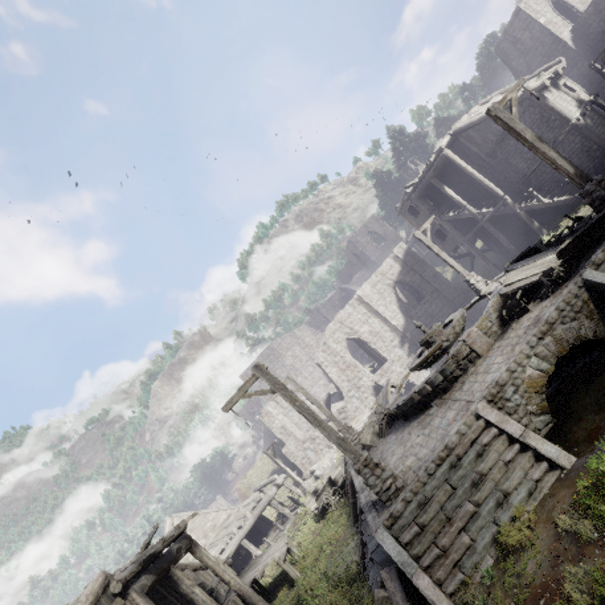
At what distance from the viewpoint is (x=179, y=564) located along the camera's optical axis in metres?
17.6

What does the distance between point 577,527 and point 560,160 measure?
9.78 meters

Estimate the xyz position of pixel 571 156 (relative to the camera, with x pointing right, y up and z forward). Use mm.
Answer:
(16594, 8877, 25307)

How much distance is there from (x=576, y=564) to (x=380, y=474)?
471 centimetres

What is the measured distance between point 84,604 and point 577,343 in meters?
13.3

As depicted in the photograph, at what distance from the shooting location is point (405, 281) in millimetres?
37237

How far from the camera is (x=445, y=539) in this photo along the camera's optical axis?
8.35 metres

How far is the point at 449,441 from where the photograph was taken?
375 inches

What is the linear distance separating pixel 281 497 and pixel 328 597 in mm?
27761

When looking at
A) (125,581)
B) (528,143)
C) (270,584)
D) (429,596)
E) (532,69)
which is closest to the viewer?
(429,596)

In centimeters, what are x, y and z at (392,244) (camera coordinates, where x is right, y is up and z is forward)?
(1389, 861, 6349)

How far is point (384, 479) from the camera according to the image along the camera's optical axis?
10.1 metres

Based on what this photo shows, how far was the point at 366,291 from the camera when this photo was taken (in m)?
36.9

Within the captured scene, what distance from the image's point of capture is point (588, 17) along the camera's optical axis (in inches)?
1261

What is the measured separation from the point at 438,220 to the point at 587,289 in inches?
894

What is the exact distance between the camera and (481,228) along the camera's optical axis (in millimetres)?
32225

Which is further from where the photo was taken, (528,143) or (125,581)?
(528,143)

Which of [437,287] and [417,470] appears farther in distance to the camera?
[437,287]

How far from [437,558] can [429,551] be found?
208mm

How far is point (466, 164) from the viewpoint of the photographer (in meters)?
28.1

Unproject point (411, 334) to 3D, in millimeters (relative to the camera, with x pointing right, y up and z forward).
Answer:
(9550, -2830, 35935)

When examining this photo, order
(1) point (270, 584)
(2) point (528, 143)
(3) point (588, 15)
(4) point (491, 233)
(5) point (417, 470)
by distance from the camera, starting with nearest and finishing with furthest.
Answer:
(5) point (417, 470) < (2) point (528, 143) < (1) point (270, 584) < (4) point (491, 233) < (3) point (588, 15)

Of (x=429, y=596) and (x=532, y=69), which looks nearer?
(x=429, y=596)
